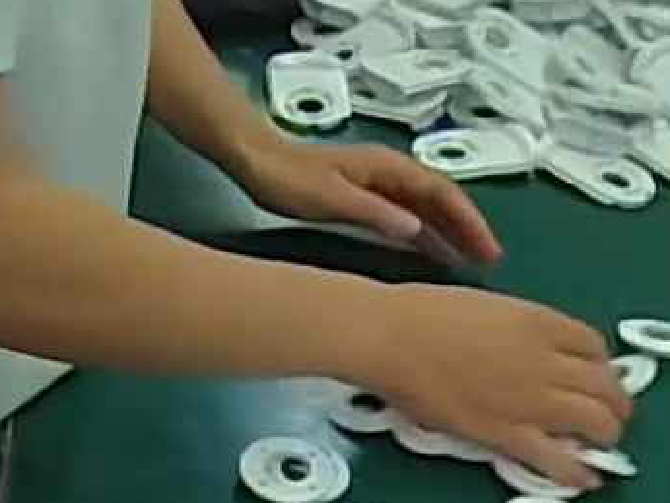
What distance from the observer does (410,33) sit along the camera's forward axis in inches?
41.35

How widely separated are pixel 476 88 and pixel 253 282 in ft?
1.554

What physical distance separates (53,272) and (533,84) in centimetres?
60.2

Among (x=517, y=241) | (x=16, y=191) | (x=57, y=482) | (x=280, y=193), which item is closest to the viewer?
(x=16, y=191)

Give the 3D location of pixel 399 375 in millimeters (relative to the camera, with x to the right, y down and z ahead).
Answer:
(31, 60, 634)

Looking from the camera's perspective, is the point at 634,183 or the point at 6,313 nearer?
the point at 6,313

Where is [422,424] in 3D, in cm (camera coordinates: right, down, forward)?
(4.3, 8.7, 65.6)

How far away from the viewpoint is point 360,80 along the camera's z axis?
1.017 m

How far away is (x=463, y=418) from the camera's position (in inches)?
25.48

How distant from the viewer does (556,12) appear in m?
1.082

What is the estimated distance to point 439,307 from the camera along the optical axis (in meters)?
0.642

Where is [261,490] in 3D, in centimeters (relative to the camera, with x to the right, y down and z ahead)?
(-3.5, 11.4, 61.7)

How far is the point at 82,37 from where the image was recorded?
0.620 m

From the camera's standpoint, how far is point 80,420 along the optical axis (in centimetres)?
63.7

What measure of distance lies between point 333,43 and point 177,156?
0.265 metres

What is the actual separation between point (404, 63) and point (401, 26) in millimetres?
37

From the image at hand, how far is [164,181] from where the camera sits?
34.21 inches

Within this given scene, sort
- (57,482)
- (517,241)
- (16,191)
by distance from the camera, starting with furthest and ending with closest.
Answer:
(517,241) → (57,482) → (16,191)

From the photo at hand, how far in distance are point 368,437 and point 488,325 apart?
87 mm

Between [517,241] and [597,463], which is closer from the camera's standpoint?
[597,463]

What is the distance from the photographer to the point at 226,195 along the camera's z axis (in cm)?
86.3

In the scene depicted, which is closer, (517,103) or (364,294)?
(364,294)

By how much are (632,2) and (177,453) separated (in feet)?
2.206
